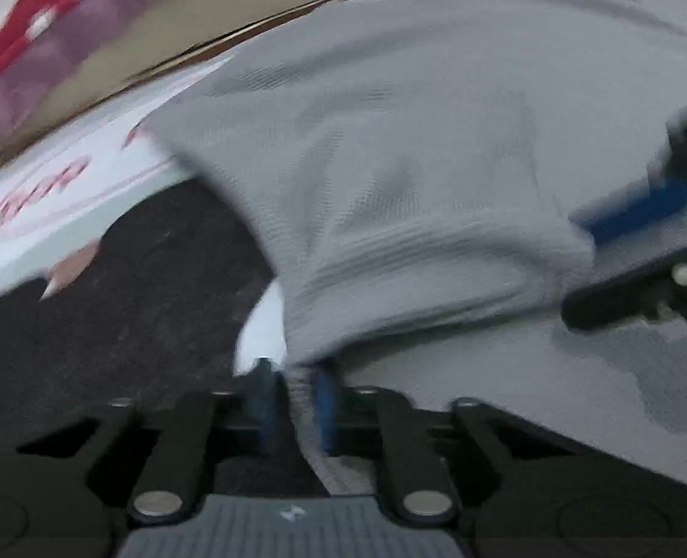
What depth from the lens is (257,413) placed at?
98mm

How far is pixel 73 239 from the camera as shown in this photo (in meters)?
0.243

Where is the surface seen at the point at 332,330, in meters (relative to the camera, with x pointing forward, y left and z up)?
(0.160, 0.004, -0.018)

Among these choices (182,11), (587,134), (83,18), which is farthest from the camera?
(182,11)

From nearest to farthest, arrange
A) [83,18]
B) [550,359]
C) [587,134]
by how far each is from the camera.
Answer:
[550,359] → [587,134] → [83,18]

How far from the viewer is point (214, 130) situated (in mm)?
245

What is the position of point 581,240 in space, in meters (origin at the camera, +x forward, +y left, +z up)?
(0.168, -0.098, 0.015)

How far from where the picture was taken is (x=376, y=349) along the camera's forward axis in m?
0.174

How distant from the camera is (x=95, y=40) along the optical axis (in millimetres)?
298

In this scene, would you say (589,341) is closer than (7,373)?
Yes

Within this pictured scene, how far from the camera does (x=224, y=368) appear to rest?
0.188 m

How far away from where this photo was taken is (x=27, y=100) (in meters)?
0.297

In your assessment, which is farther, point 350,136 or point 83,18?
point 83,18

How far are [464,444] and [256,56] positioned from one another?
0.310 meters

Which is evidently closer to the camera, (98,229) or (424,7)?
(98,229)

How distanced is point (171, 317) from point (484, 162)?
0.173m

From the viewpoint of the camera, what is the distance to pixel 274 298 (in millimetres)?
207

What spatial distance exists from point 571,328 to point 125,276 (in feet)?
0.701

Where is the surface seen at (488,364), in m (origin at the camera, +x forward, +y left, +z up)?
(0.166, -0.055, -0.032)

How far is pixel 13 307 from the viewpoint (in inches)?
8.61

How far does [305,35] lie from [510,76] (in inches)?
6.31

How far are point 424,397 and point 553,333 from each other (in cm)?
5.9

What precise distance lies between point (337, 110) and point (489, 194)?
10.1cm
